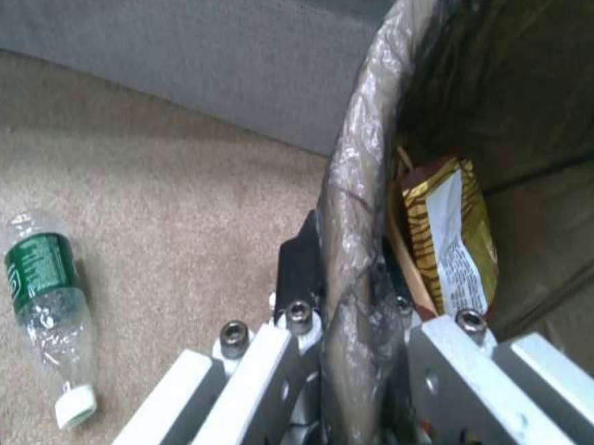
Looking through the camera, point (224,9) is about 0.380 m away.
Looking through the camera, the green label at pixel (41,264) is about 0.355 m away.
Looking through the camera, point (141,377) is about 0.371 m away.
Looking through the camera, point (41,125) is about 0.467 m away.
